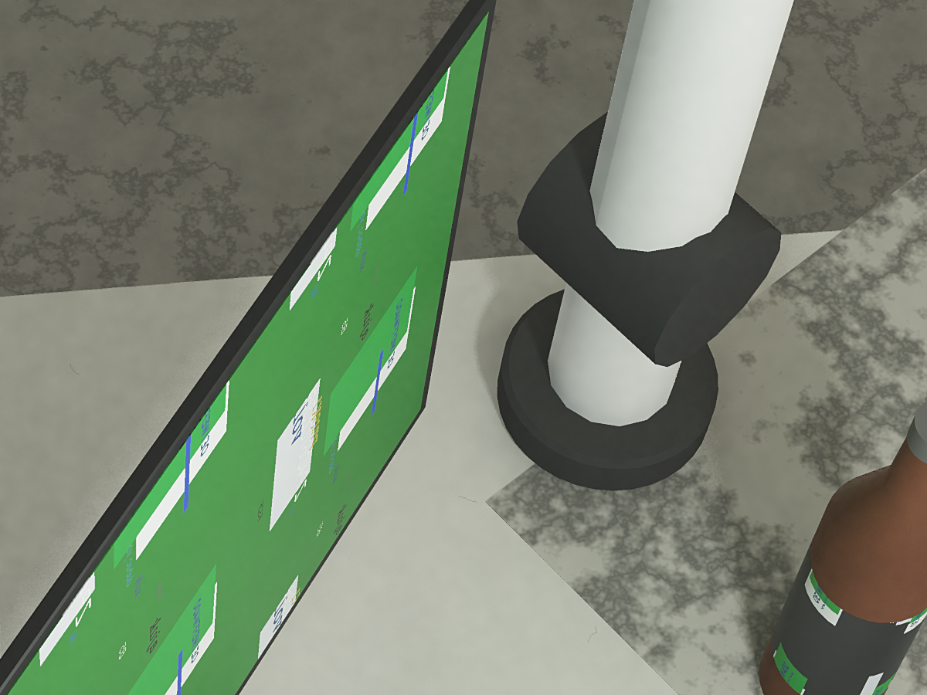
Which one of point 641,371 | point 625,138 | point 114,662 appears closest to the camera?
point 114,662

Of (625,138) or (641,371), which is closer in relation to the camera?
(625,138)

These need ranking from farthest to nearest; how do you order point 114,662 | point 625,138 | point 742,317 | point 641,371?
point 742,317, point 641,371, point 625,138, point 114,662

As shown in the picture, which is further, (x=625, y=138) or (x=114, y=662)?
(x=625, y=138)

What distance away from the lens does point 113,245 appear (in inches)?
111.81

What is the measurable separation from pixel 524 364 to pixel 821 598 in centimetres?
28.3

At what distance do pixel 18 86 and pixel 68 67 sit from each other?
0.192 feet

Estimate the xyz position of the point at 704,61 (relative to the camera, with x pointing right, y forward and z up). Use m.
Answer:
(0.124, 1.419, 0.147)

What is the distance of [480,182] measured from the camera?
2.931 meters

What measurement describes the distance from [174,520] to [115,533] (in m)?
0.076

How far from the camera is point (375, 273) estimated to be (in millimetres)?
1316

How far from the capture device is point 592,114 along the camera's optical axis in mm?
2996

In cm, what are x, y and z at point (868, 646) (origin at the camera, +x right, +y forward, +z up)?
(22.9, 156.0, -16.9)

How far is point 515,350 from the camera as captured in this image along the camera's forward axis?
1.746m

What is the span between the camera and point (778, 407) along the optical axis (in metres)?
1.785

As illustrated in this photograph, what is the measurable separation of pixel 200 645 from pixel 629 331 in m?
0.372

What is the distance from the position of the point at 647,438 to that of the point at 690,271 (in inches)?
7.62

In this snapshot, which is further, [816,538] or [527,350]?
[527,350]

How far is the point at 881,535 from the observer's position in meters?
1.488

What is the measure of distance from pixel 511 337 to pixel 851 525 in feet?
1.071

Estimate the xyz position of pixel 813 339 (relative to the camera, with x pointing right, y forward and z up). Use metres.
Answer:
(0.230, 1.817, 0.005)

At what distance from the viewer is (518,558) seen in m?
1.706

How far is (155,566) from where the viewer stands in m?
1.190
